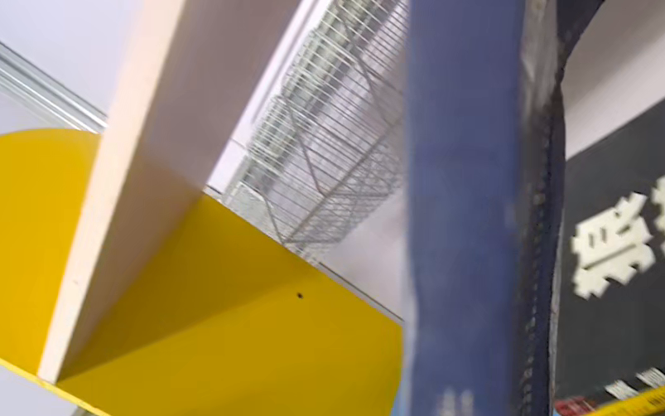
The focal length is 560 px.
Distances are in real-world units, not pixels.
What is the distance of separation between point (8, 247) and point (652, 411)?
44.2cm

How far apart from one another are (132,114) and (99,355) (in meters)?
0.284

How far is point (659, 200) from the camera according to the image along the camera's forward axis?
24.9 centimetres

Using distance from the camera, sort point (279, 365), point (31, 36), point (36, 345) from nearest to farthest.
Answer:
point (36, 345) → point (279, 365) → point (31, 36)

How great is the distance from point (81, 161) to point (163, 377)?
18.3 centimetres

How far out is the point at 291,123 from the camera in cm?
65.8

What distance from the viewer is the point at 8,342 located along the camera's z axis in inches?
16.89

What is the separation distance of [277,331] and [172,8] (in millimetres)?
375

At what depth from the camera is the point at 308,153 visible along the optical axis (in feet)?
2.275

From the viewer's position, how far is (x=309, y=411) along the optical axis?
49.4cm

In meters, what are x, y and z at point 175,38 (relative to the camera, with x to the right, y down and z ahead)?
(-0.046, -0.049, 0.192)

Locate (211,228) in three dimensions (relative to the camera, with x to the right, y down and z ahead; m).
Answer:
(-0.104, 0.019, 0.547)

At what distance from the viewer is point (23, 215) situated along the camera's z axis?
1.552 ft

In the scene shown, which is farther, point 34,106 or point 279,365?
point 34,106

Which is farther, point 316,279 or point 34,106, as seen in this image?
point 34,106

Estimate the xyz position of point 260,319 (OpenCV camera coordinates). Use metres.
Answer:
(-0.059, 0.095, 0.520)

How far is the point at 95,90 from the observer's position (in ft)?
2.787

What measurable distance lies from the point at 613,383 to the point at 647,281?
4.7 cm

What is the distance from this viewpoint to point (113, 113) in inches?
8.79

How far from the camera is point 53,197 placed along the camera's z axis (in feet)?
1.605

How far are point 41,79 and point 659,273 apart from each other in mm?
848

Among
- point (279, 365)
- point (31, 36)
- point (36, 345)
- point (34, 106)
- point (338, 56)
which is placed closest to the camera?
point (36, 345)
